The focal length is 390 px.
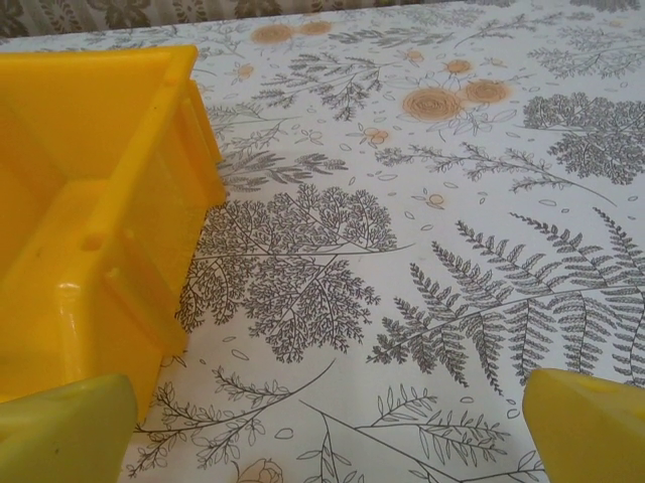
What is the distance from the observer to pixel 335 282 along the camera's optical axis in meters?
0.191

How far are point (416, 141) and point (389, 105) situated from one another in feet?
0.146

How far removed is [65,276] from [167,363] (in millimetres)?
77

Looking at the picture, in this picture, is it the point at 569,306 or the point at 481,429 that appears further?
the point at 569,306

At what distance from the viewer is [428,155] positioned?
0.795 ft

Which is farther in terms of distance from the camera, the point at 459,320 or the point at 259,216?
the point at 259,216

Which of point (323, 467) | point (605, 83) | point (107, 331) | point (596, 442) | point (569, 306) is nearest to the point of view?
point (596, 442)

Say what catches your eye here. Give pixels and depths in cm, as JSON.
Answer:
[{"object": "yellow bin", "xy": [91, 252], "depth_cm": 11.3}]

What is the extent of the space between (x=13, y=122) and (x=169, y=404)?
175 mm

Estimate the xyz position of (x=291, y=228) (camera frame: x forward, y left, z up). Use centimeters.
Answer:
(21.4, 1.8, 0.7)

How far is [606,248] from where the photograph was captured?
7.48 inches

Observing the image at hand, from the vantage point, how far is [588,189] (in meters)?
0.214

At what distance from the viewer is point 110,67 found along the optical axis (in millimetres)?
191

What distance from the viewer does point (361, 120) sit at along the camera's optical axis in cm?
27.0

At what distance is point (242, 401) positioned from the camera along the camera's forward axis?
15.9cm

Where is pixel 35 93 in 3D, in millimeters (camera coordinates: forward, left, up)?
(201, 150, 77)

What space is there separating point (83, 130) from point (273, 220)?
0.389 feet

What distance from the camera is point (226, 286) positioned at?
0.195 meters
